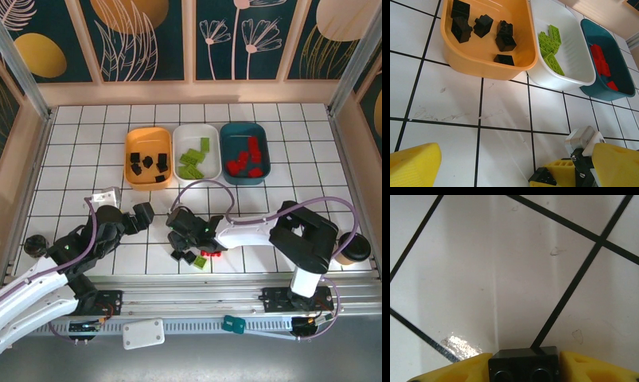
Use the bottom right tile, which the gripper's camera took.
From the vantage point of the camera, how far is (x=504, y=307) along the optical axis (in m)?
0.101

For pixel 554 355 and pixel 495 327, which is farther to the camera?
pixel 495 327

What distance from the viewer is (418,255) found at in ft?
0.381

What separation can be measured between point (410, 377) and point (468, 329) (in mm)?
47

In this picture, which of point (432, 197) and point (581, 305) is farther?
point (432, 197)

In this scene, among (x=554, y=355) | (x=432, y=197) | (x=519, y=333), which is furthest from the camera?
(x=432, y=197)

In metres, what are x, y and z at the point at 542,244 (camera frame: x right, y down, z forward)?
(0.016, -0.025, 0.102)

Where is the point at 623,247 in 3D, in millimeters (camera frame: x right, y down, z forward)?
(58, -22, 93)

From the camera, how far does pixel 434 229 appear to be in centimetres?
11.6

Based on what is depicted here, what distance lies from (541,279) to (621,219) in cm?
5.3

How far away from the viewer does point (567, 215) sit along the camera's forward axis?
0.101 meters

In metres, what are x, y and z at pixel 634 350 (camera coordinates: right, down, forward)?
(0.060, 0.031, 0.086)

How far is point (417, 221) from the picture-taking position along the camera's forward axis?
11.9 centimetres

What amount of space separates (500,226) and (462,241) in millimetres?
25

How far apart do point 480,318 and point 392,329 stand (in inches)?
2.31

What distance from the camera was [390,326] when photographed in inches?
4.49

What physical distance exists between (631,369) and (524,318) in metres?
0.060

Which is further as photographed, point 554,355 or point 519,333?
point 519,333

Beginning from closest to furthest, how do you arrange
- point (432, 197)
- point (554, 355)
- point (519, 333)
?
point (554, 355)
point (519, 333)
point (432, 197)

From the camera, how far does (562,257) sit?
9.8 cm

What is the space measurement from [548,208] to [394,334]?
0.396ft

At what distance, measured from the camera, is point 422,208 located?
12.0 centimetres

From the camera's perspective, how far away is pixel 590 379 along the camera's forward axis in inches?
2.64
